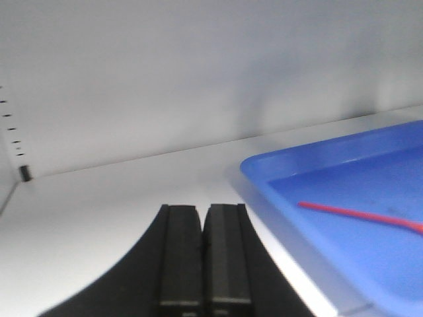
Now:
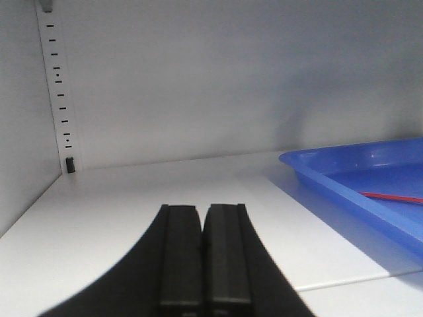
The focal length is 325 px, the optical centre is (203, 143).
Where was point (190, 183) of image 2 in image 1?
[152, 193]
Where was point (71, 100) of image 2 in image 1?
[16, 106]
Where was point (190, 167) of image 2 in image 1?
[152, 167]
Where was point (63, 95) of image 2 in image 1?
[5, 101]
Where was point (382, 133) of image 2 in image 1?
[339, 113]
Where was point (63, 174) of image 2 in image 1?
[19, 183]
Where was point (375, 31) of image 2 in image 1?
[334, 11]
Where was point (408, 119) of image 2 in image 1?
[364, 98]
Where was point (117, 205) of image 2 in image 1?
[77, 230]
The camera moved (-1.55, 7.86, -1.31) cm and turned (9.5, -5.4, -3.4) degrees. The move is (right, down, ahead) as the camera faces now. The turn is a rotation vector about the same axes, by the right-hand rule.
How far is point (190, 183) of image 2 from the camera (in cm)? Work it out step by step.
In image 1: (152, 193)
Lens distortion: small
Corrected for the turn = (152, 193) rotated by (-9.5, 5.4, 3.4) degrees = (177, 247)
Shift in y = 247 − 183 = 64 px
Pixels from centre = 247 − 143 = 104 px
Depth = (focal length × move down − pixels from centre × move ahead) / shift = (325 × 7.86 − 104 × (-1.31)) / 64 = (2554.5 − (-136.24)) / 64 = 2690.74 / 64 = 42.0 cm
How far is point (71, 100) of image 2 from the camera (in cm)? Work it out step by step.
In image 1: (16, 106)
Lens distortion: small
Corrected for the turn = (16, 106) rotated by (-9.5, 5.4, 3.4) degrees = (57, 151)
Shift in y = 151 − 100 = 51 px
Pixels from centre = 151 − 143 = 8 px
Depth = (focal length × move down − pixels from centre × move ahead) / shift = (325 × 7.86 − 8 × (-1.31)) / 51 = (2554.5 − (-10.48)) / 51 = 2564.98 / 51 = 50.3 cm
